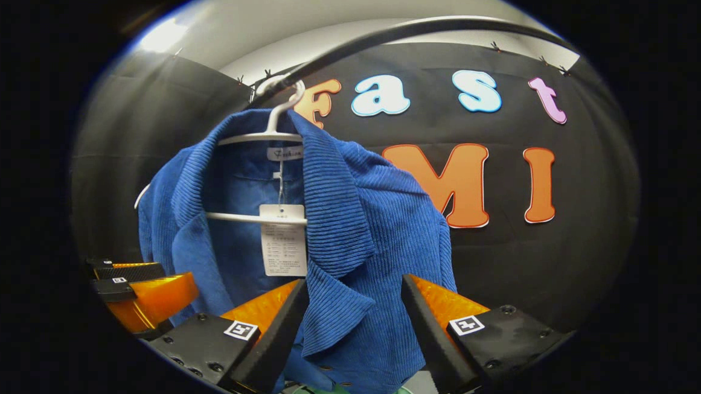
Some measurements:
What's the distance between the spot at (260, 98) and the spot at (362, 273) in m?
~0.283 meters.
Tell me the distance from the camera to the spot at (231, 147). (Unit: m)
~0.194 meters.
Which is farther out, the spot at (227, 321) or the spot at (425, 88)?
The spot at (425, 88).
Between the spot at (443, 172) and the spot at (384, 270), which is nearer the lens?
The spot at (384, 270).
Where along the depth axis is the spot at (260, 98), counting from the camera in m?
~0.215 meters.
